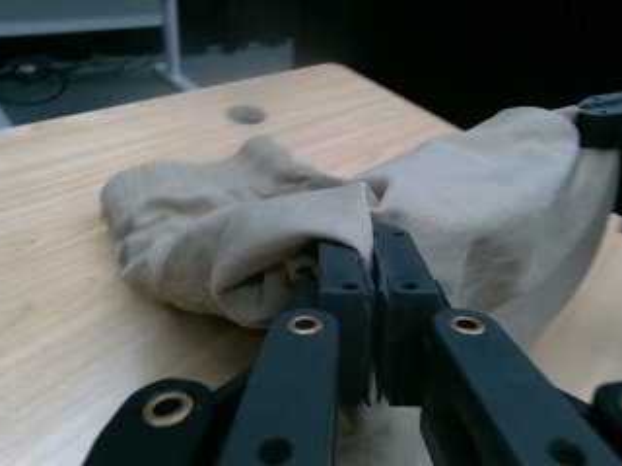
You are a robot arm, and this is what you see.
**Question:** in the picture how much farther away the spot at (x=47, y=74) is than the spot at (x=214, y=127)
**Answer:** Something like 133.8 cm.

**Question:** What's the distance from my viewpoint to the spot at (x=430, y=395)?
**Answer:** About 7.7 cm from the camera.

**Question:** Looking at this photo, what's the depth of the spot at (x=4, y=199)?
**Answer:** It's about 36.1 cm away.

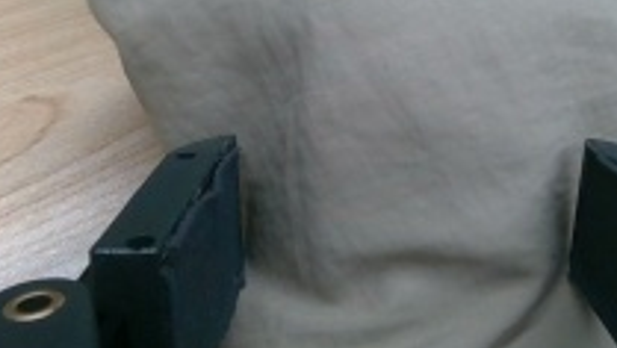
**Question:** What's the distance from my viewpoint to the spot at (x=450, y=42)?
**Answer:** About 9.3 cm from the camera.

**Question:** Looking at this photo, what's the depth of the spot at (x=122, y=134)?
**Answer:** It's about 14.6 cm away.

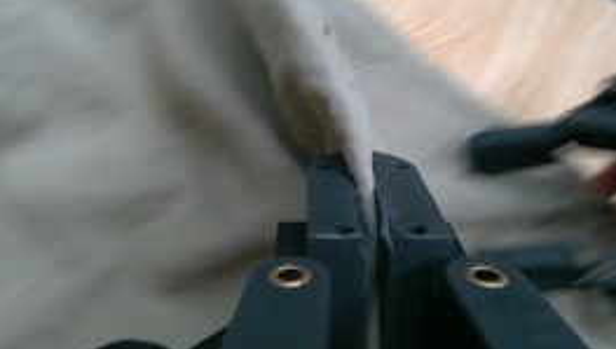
**Question:** What's the distance from my viewpoint to the spot at (x=387, y=55)?
**Answer:** About 26.0 cm from the camera.

**Question:** Looking at this photo, what's the depth of the spot at (x=406, y=282)?
**Answer:** It's about 8.2 cm away.

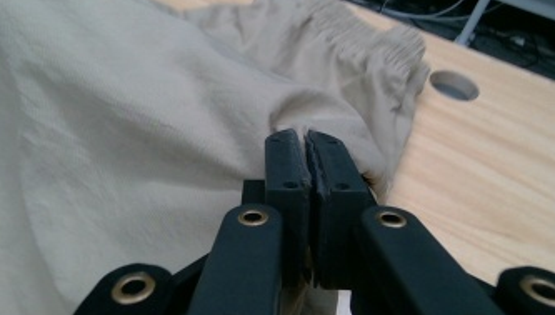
**Question:** What's the distance from my viewpoint to the spot at (x=449, y=84)?
**Answer:** About 36.9 cm from the camera.

**Question:** Looking at this photo, what's the depth of the spot at (x=387, y=257)?
**Answer:** It's about 6.1 cm away.

